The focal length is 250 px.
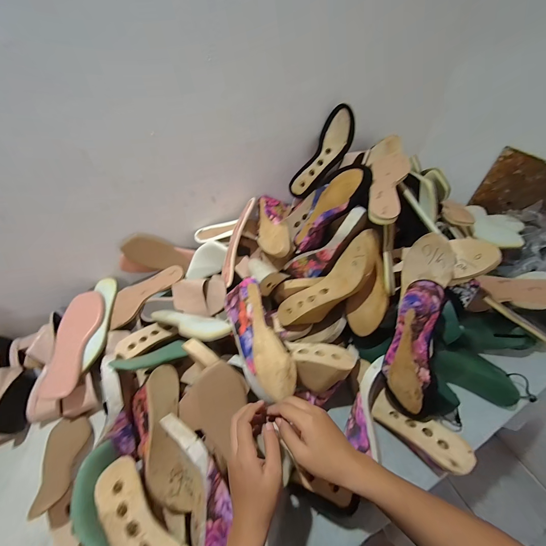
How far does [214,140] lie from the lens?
20.87 inches

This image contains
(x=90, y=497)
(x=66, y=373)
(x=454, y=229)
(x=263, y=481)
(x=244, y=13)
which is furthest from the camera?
(x=454, y=229)

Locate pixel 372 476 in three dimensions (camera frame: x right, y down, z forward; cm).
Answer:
(11.7, 23.9, 29.3)

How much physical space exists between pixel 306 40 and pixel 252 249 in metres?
0.433

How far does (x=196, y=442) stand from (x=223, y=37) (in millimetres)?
678

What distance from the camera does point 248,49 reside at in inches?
17.57

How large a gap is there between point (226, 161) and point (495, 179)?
764 millimetres

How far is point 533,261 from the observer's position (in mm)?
590

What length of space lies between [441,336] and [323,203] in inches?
14.41

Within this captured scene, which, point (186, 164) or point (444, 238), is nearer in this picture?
point (444, 238)

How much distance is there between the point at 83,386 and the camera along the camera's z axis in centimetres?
52.7

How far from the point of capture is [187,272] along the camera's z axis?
682 millimetres

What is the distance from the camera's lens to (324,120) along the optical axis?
61.0cm

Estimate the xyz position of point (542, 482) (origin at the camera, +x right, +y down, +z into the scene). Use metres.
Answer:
(1.025, 0.798, 0.948)

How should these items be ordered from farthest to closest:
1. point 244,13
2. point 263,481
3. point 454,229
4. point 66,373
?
point 454,229
point 66,373
point 244,13
point 263,481

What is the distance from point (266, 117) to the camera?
52.7 cm

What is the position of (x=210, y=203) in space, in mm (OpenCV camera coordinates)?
(-161, -180, 648)

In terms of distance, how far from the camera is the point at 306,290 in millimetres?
542

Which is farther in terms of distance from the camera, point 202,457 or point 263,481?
point 202,457

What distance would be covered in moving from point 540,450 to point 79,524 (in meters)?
1.447

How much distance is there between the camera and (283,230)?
1.902ft

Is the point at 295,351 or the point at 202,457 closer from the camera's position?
the point at 202,457

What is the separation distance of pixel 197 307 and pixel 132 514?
36.1 cm
